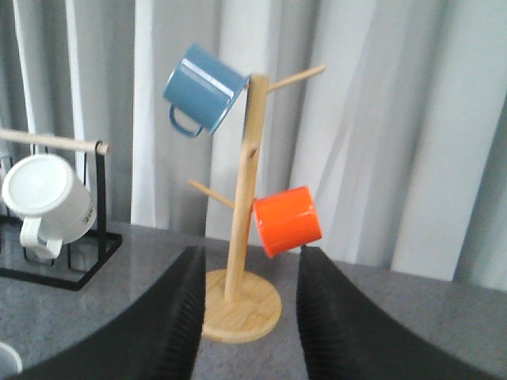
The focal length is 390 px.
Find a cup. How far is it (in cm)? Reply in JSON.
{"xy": [203, 87], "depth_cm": 38.9}
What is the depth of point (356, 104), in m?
0.550
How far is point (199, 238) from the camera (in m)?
0.665
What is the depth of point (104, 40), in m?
0.617
